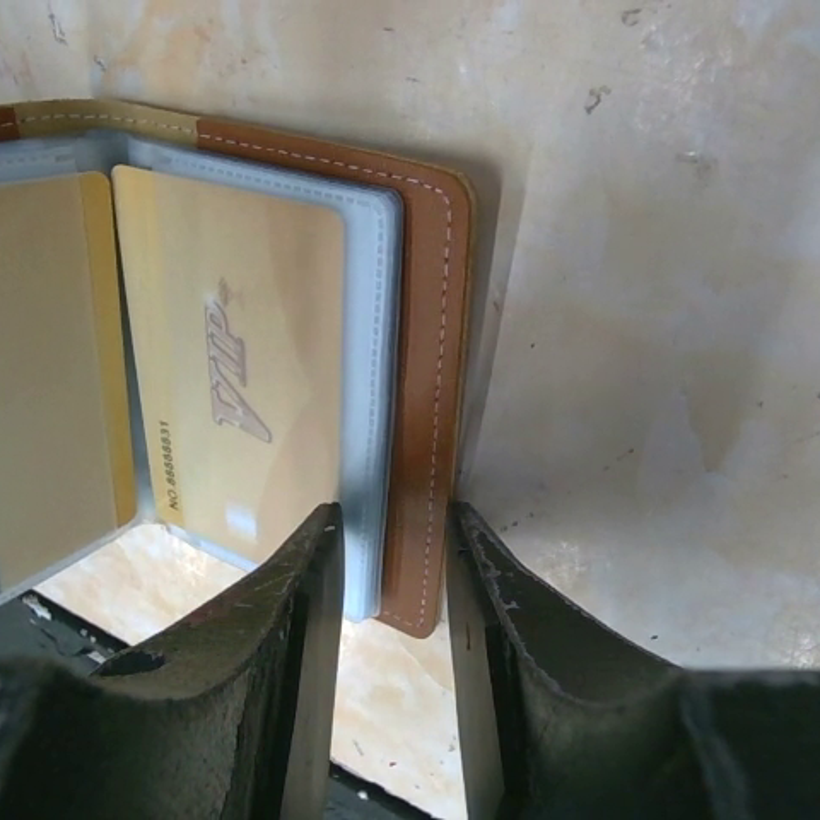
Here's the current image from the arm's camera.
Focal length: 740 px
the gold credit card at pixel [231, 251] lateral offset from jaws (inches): left by 1
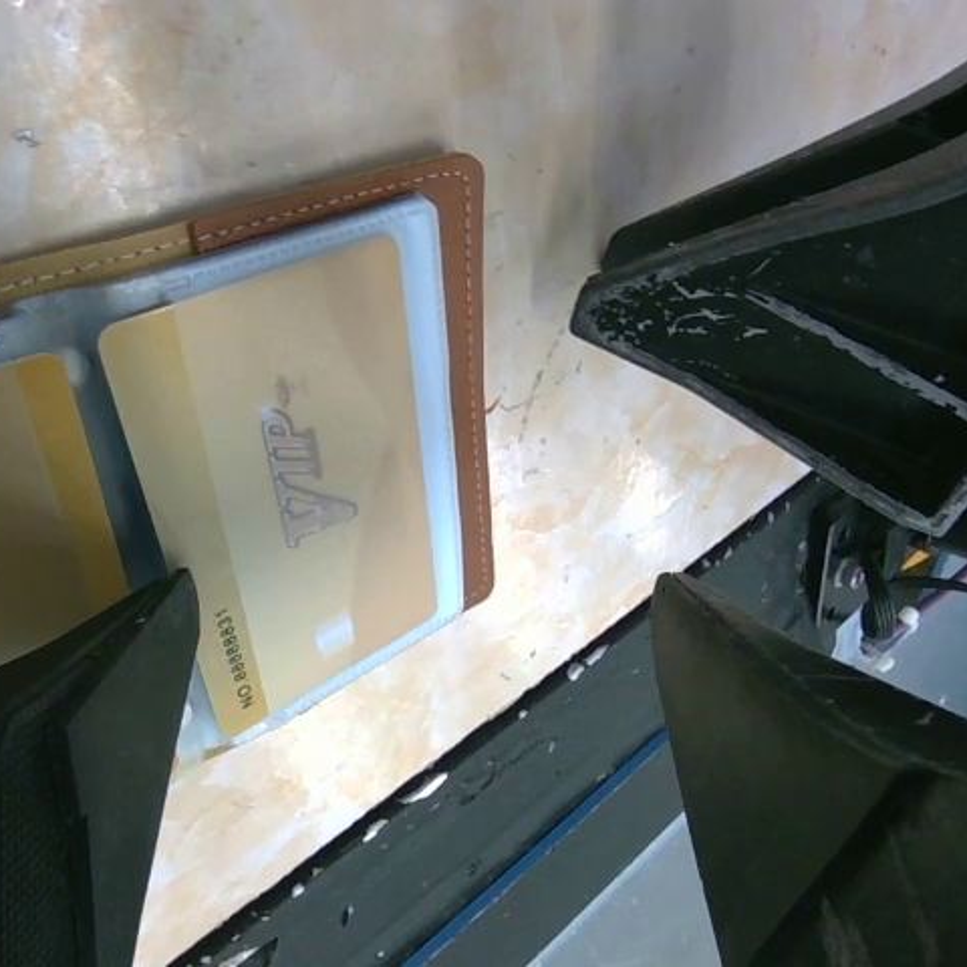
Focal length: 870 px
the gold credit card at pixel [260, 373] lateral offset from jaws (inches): left by 1
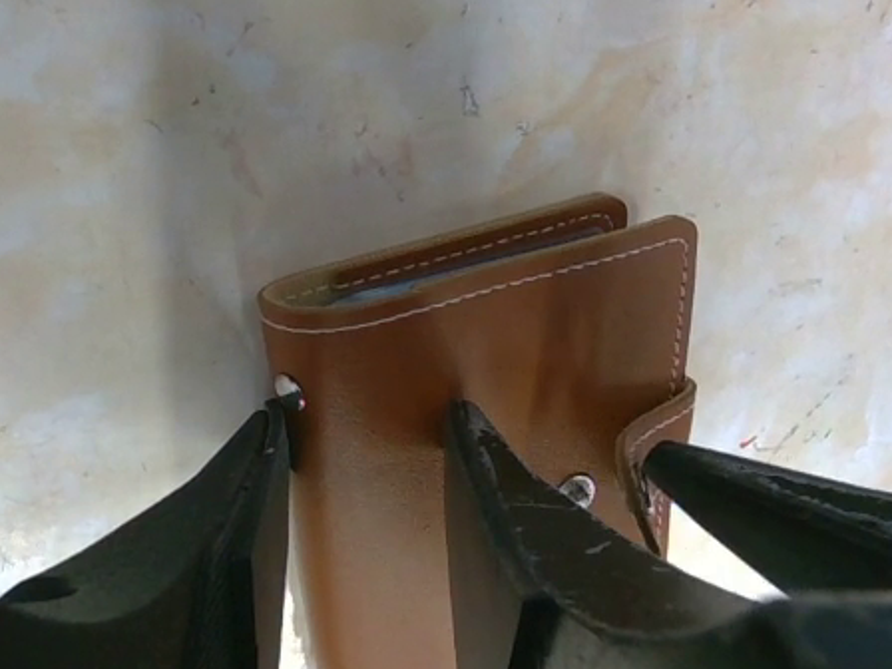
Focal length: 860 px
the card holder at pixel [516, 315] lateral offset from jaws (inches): right by 1
